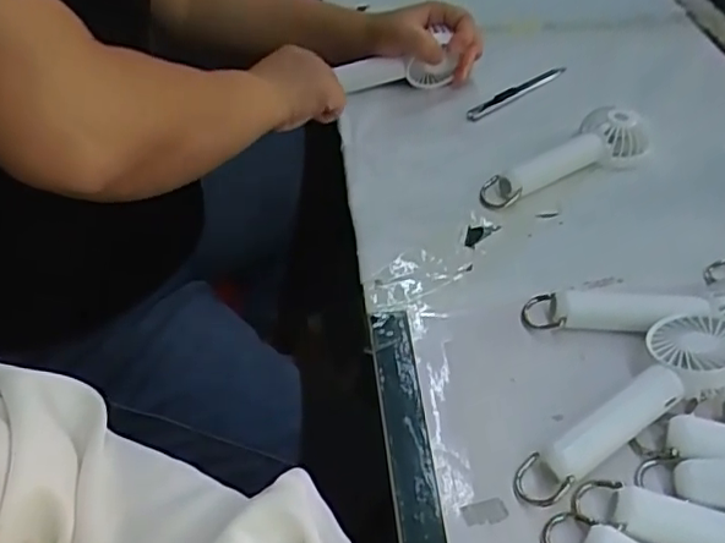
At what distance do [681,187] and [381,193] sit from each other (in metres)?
0.239

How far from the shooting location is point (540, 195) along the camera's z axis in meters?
0.546

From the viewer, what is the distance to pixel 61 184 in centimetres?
40.5

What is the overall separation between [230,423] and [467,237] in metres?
0.310

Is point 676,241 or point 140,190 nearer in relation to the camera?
point 140,190

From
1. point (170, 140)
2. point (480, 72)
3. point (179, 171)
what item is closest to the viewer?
point (170, 140)

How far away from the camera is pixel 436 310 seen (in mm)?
469

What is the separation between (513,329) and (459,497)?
0.129m

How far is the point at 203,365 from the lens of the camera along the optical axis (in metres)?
0.662

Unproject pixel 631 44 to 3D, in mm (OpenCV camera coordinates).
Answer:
(288, -244, 740)

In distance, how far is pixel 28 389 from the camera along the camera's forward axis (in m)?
0.300

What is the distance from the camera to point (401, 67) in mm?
646

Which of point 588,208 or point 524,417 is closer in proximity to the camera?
point 524,417

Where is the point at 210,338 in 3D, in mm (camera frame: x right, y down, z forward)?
(-148, 65, 671)

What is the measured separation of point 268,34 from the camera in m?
0.699

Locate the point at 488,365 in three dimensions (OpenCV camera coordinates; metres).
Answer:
(0.079, 0.059, 0.434)

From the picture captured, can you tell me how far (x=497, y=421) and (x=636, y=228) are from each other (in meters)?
0.206

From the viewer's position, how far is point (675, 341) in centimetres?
41.6

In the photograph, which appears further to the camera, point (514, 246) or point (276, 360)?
point (276, 360)

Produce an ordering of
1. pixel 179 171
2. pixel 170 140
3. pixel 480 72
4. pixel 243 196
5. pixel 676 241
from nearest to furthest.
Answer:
pixel 170 140, pixel 179 171, pixel 676 241, pixel 480 72, pixel 243 196

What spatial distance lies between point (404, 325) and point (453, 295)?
1.79 inches

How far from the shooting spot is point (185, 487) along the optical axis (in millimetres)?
291

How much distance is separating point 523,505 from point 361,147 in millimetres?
327
